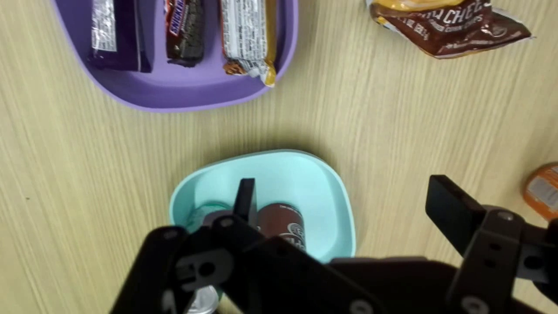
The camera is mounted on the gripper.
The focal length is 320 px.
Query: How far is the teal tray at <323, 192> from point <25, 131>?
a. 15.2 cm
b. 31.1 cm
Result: b
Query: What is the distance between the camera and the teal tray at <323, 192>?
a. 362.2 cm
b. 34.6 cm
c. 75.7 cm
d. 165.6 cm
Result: b
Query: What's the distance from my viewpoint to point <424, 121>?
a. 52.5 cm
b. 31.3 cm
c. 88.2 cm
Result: b
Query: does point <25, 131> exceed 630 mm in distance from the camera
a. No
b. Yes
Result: a
